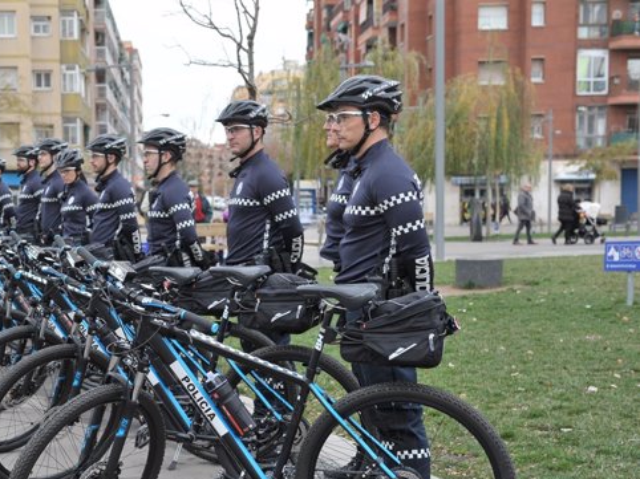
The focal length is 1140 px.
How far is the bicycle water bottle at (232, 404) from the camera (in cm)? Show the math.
Edge pixels: (208, 373), (250, 433)
Physical size ≈ 33.4 cm
Size in pixels = √((250 - 208)² + (433 - 373)²) = 73 px
Distance from the camera = focal length · physical size / size in pixels = 1140 · 33.4 / 73 = 521.6 cm
